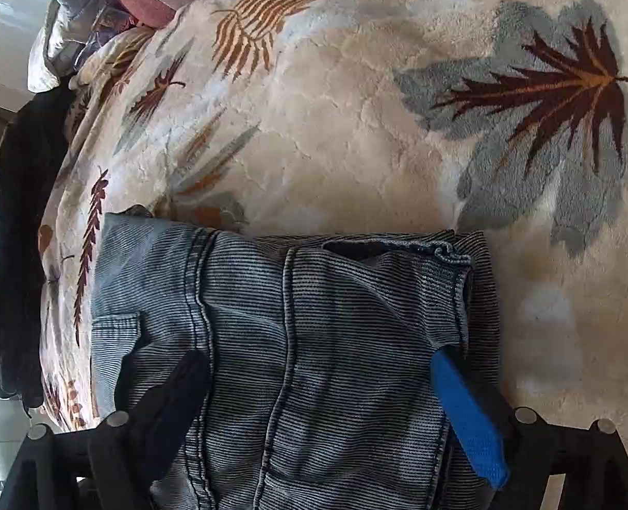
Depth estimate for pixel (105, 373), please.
approximately 6.2 inches
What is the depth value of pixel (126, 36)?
approximately 16.8 inches
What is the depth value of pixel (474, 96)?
approximately 4.8 inches
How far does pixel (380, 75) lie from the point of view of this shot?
approximately 5.5 inches
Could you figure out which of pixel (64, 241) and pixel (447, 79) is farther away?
pixel (64, 241)
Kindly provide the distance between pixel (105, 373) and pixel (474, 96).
approximately 10.0 inches
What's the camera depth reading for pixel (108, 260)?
approximately 7.0 inches
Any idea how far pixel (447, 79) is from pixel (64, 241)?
approximately 19.2 inches
